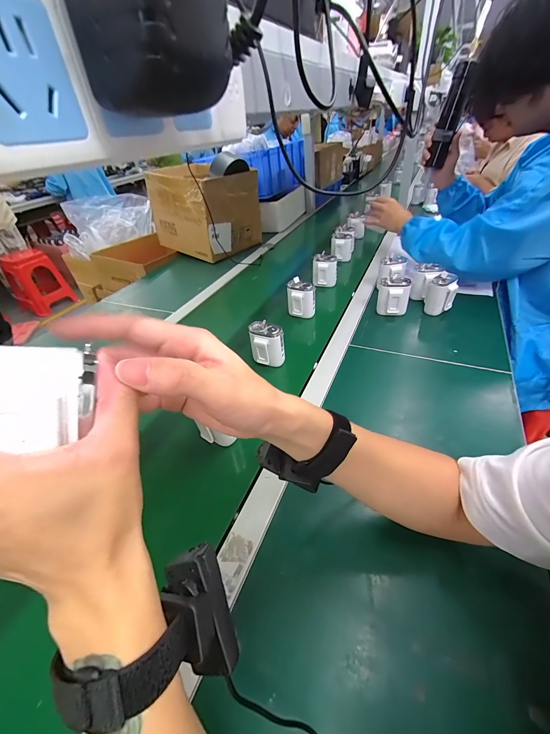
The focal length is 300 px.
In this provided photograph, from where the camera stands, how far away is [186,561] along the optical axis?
7.80 inches

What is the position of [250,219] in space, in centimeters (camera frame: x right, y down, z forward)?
(-9.4, -56.7, 115.5)

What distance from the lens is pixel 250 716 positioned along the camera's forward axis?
0.827ft

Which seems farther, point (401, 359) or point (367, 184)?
point (367, 184)

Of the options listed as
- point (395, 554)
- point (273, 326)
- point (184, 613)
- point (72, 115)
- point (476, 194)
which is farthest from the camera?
point (476, 194)

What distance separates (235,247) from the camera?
113.7 cm

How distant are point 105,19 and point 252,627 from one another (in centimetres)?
42.0

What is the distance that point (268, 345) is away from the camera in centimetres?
58.3

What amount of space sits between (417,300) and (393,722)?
2.461ft

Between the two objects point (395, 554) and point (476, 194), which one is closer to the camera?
point (395, 554)

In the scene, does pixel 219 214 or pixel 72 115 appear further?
pixel 219 214

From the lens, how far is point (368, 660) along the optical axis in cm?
27.9

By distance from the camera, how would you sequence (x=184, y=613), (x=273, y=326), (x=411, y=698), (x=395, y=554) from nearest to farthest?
(x=184, y=613)
(x=411, y=698)
(x=395, y=554)
(x=273, y=326)

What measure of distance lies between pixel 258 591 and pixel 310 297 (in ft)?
1.91

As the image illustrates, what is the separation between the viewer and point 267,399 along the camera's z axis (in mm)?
210

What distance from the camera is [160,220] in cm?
118.6

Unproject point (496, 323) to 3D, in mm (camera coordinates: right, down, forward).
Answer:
(501, -97, 677)

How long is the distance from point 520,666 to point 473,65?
1078 mm

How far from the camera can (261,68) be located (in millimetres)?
232

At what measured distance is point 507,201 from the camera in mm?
647

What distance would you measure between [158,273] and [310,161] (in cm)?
100.2

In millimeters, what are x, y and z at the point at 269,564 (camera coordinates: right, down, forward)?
(-7, 224, 341)

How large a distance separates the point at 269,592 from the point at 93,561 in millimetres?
241
